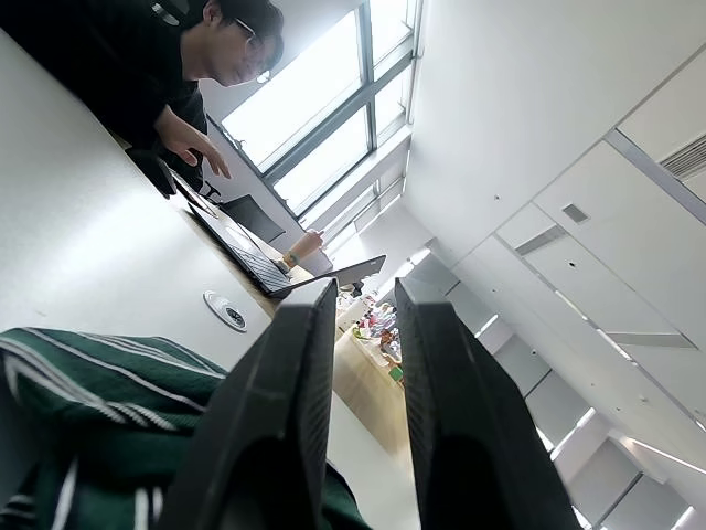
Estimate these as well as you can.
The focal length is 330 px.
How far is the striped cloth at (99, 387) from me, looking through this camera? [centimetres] Approximately 14.7 centimetres.
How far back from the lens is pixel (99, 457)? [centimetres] Estimated at 12.5 centimetres.
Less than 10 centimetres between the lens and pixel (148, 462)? no
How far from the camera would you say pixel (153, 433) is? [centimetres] About 14.8 centimetres.
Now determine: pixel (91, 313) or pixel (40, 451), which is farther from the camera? The farther one is pixel (91, 313).
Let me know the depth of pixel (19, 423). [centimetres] Approximately 11.5 centimetres.
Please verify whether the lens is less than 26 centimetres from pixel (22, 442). yes
